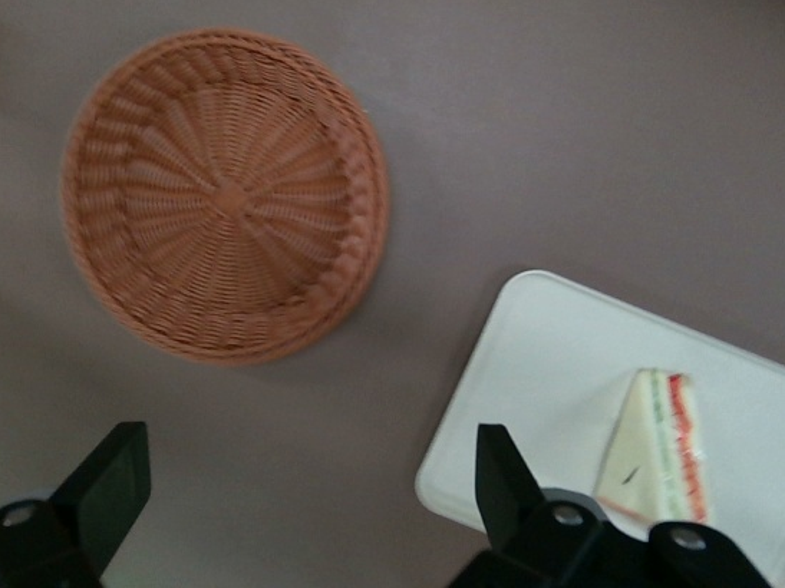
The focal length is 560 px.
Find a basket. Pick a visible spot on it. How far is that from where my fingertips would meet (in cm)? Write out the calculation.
Where the fingertips would meet: pixel (317, 429), depth ≈ 16.3 cm
Basket: pixel (226, 200), depth ≈ 52.5 cm
Ahead = object depth - fingertip depth = 52.5 - 16.3 = 36.2 cm
Right of the fingertips ≈ -11.3 cm
Down from the fingertips ≈ -10.1 cm
Distance = √(ahead² + right² + down²) = √(36.2² + (-11.3)² + (-10.1)²) = 39.2 cm
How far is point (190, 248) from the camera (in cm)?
53.5
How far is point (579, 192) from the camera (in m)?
0.513
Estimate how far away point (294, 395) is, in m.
0.559
